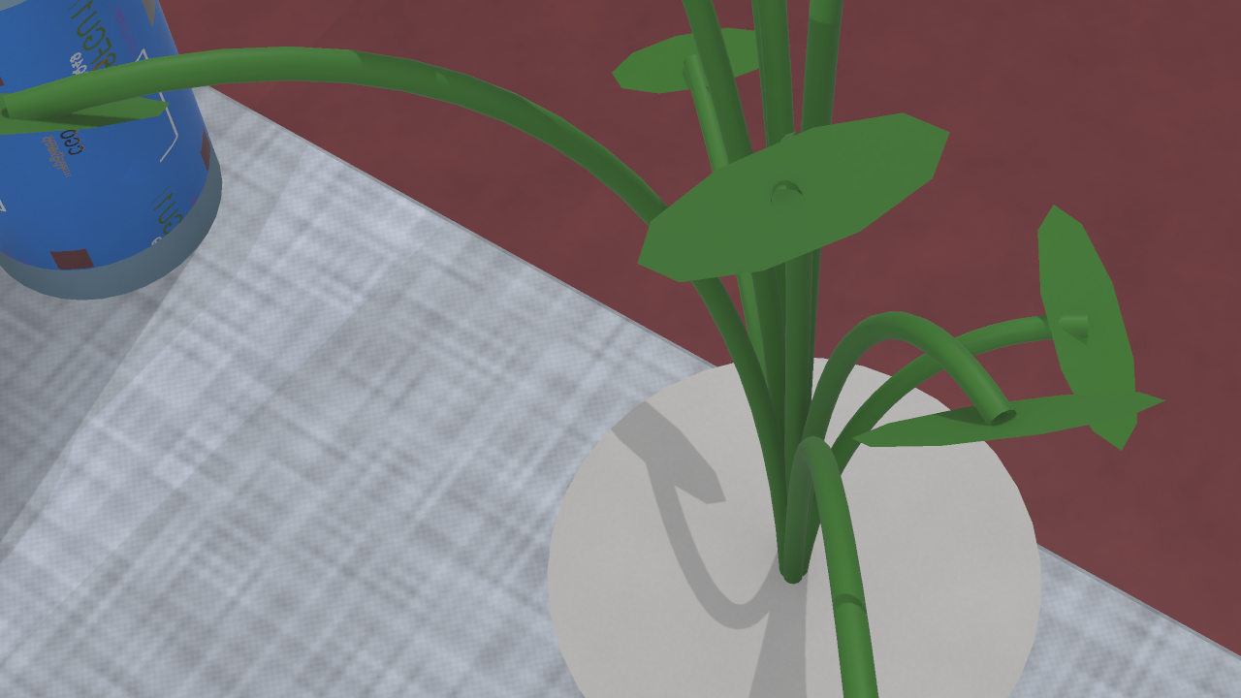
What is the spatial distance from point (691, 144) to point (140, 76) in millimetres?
1494

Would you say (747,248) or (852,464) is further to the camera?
(852,464)

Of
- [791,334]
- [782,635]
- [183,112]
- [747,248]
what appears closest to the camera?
[747,248]

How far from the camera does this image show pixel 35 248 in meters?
0.55

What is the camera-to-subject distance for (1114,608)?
0.51 m

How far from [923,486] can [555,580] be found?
0.08 m

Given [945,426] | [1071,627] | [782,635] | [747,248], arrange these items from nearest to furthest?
[747,248] → [945,426] → [782,635] → [1071,627]

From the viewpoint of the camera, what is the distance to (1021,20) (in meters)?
1.77

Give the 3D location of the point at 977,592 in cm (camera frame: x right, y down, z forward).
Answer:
(7.1, 4.9, 41.8)

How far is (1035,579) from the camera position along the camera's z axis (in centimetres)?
41.9

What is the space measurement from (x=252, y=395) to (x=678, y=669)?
0.610ft

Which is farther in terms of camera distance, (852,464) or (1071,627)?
(1071,627)

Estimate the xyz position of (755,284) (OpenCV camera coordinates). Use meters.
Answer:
(0.022, -0.010, 0.336)

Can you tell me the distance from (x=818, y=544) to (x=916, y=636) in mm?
28

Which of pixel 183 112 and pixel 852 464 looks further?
pixel 183 112

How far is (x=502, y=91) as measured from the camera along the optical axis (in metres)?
0.27

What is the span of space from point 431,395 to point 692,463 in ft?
0.44

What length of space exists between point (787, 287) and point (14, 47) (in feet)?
0.80

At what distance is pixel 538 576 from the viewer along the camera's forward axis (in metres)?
0.52

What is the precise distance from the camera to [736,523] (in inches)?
16.90

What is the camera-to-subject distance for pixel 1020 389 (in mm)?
1585

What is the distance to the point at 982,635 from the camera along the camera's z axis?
16.28 inches

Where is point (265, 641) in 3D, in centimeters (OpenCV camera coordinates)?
(-8.8, 7.2, 51.9)
